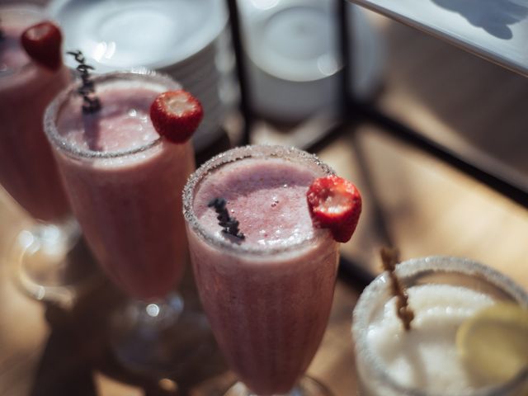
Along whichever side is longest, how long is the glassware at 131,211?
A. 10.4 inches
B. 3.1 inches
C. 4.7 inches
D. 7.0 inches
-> D. 7.0 inches
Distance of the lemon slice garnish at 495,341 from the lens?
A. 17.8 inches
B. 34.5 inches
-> A. 17.8 inches
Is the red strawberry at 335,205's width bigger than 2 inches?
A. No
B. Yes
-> A. No
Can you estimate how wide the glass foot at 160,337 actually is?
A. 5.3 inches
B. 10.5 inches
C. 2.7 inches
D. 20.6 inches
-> C. 2.7 inches
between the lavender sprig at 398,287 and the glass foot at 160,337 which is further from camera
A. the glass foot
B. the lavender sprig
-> A. the glass foot
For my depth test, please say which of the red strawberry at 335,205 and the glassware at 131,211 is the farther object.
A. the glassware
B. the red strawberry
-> A. the glassware
